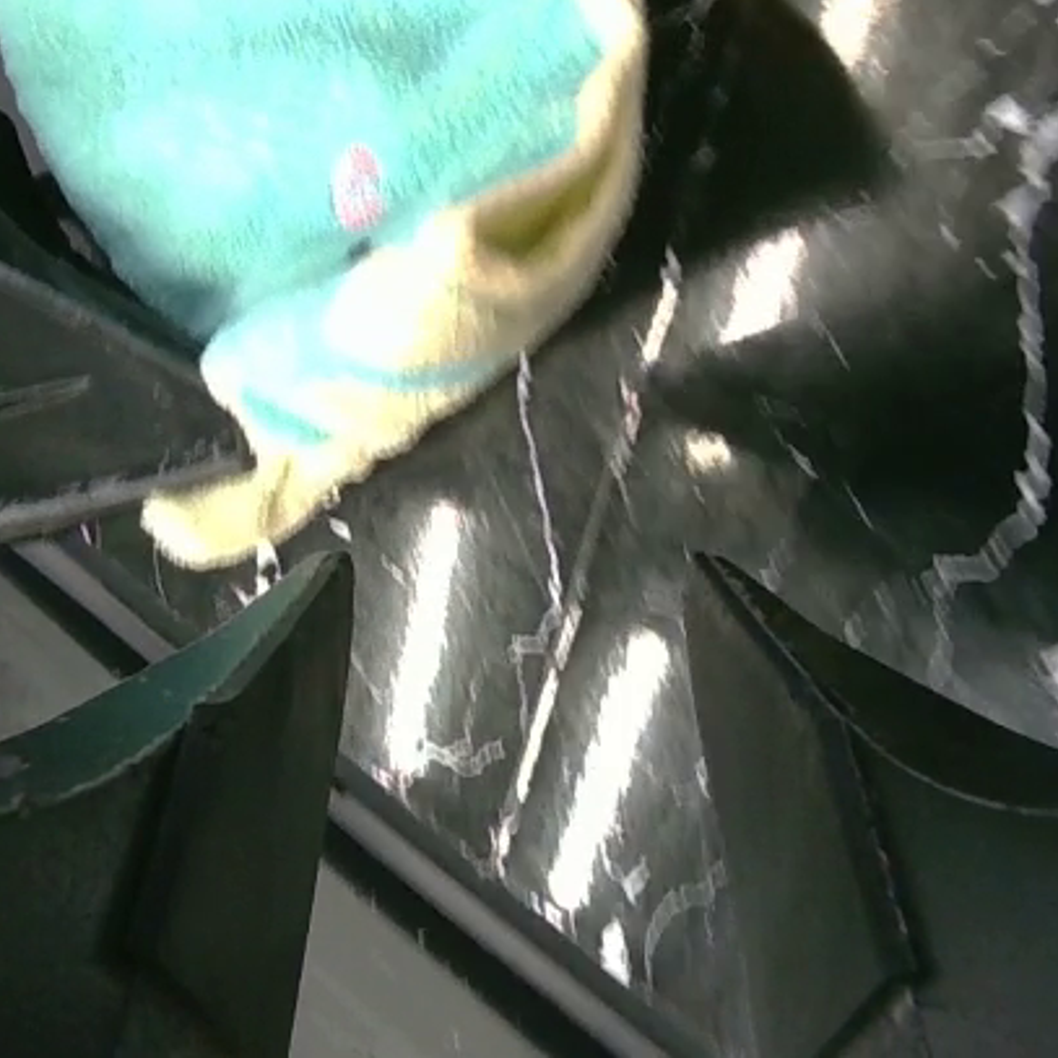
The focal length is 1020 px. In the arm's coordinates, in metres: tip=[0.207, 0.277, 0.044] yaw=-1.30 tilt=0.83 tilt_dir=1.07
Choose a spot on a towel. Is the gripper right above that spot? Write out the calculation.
Towel: at (323, 50)
Where the gripper would land: (642, 504)
Gap right in the picture ≈ -0.041 m
Gap up in the picture ≈ 0.074 m
Picture right, in the arm's axes = (cos(yaw), sin(yaw)) = (cos(-1.30), sin(-1.30)) = (0.267, -0.964)
Picture up, in the arm's axes = (-sin(yaw), cos(yaw)) = (0.964, 0.267)
Move = gap right × picture right + gap up × picture up = -0.041 × (0.267, -0.964) + 0.074 × (0.964, 0.267) = (0.060, 0.059) m
New position = tip + move = (0.207, 0.277) + (0.060, 0.059) = (0.267, 0.336) m
Distance to move = √(0.060² + 0.059²) = 0.084 m
Lined up (within 0.02 m)? 0.084 ≥ 0.02, so no
